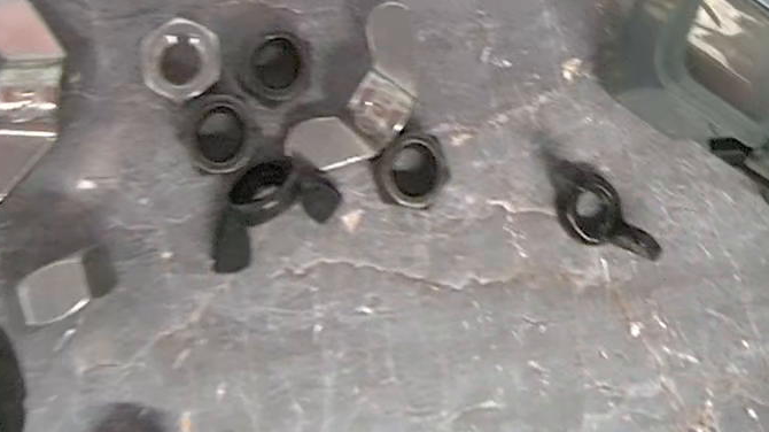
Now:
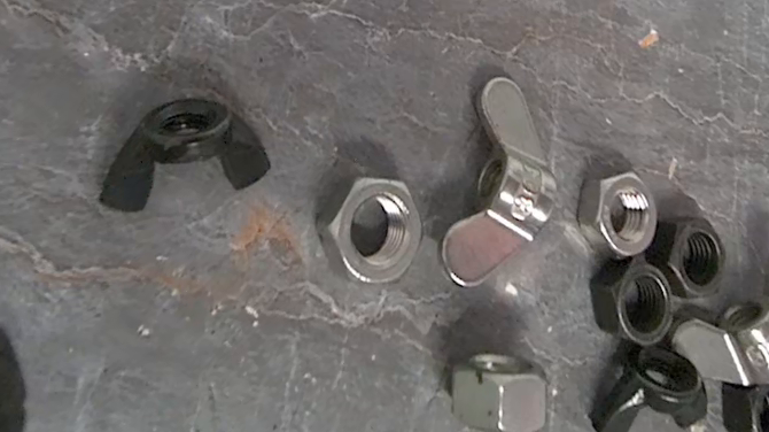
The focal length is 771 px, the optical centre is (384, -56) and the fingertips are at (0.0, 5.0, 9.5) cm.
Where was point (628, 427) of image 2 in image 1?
[249, 250]
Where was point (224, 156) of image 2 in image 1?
out of view
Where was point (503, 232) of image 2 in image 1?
[17, 142]
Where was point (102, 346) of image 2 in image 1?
out of view
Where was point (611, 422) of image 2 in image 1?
[226, 255]
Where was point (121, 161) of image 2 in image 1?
out of view
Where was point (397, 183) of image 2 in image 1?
out of view
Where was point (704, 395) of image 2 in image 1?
[320, 185]
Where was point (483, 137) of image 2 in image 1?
out of view
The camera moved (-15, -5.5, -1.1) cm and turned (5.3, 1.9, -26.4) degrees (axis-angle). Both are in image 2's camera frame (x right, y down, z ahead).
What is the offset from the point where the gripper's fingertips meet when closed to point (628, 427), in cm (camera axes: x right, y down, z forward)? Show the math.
Same point in image 1: (249, 250)
Lens distortion: small
Corrected for the turn = (249, 250) rotated by (-5.3, -1.9, 26.4) degrees = (73, 233)
Parallax in x = 73 - 628 = -555 px
Pixels from centre = 73 - 384 = -311 px
Depth = (focal length * move right - pixels from centre * move ahead) / parallax = (771 * (-15) - (-311) * (-1.1)) / (-555) = (-11565 - 342.1) / (-555) = -11907.1 / (-555) = 21.5 cm
Right of the camera ≈ 6.8 cm
Down from the camera ≈ 12.7 cm
Offset = (right, down, depth) - fingertips = (6.8, 12.7, 21.5) - (0.0, 5.0, 9.5) = (6.8, 7.7, 12.0) cm
Between the fingers? no
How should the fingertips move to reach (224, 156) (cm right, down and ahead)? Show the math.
Same point in image 1: out of view, so can't triangulate
Depth by eye ≈ 18.6 cm
Right of the camera ≈ -3.9 cm
Down from the camera ≈ 4.8 cm
Offset = (right, down, depth) - fingertips = (-3.9, 4.8, 18.6) - (0.0, 5.0, 9.5) = (-3.9, -0.2, 9.1) cm
Between the fingers? no
